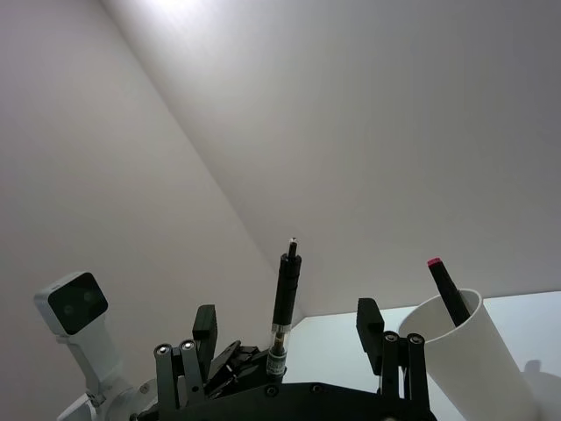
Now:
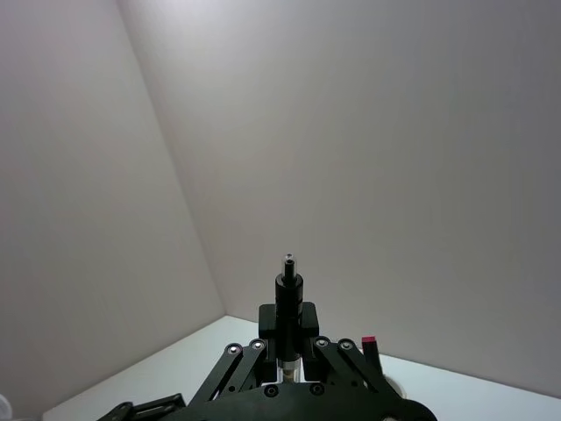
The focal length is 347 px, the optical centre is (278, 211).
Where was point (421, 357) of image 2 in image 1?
[500, 291]
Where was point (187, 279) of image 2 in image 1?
[259, 290]
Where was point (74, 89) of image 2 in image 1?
[125, 146]
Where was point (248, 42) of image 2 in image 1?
[258, 57]
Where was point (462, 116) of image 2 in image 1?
[462, 46]
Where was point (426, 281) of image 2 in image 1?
[480, 213]
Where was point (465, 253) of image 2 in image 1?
[508, 171]
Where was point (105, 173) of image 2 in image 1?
[166, 211]
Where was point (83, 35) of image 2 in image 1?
[122, 101]
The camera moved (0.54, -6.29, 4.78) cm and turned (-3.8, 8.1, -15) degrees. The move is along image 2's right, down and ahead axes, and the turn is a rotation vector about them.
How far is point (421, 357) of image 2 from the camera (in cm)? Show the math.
Same point in image 1: (500, 291)
Lens distortion: small
Corrected for the turn = (500, 291) rotated by (3.8, -8.1, 15) degrees = (411, 306)
Disparity in y = 306 - 357 = -51 px
Pixels from centre = 306 - 211 = 95 px
Depth = (focal length * move down - pixels from centre * move ahead) / disparity = (347 * (-6.29) - 95 * 4.78) / (-51) = (-2182.63 - 454.1) / (-51) = -2636.73 / (-51) = 51.7 cm
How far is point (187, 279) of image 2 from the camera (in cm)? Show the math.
Same point in image 1: (259, 290)
Lens distortion: small
Corrected for the turn = (259, 290) rotated by (3.8, -8.1, 15) degrees = (193, 254)
Disparity in y = 254 - 279 = -25 px
Pixels from centre = 254 - 211 = 43 px
Depth = (focal length * move down - pixels from centre * move ahead) / disparity = (347 * (-6.29) - 43 * 4.78) / (-25) = (-2182.63 - 205.54) / (-25) = -2388.17 / (-25) = 95.5 cm
